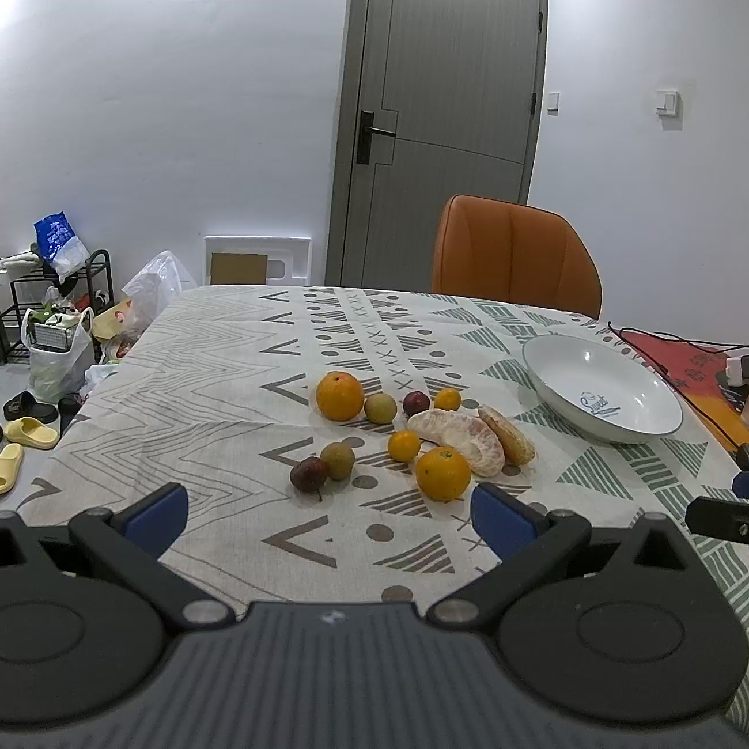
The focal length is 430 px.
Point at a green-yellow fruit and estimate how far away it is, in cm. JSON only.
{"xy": [337, 456], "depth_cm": 30.2}
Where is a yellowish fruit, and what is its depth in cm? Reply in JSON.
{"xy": [443, 474], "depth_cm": 28.4}
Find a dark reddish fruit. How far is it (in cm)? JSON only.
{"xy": [309, 474], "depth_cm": 28.6}
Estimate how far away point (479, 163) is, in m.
1.630
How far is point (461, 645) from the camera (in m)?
0.051
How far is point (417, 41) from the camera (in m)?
1.338
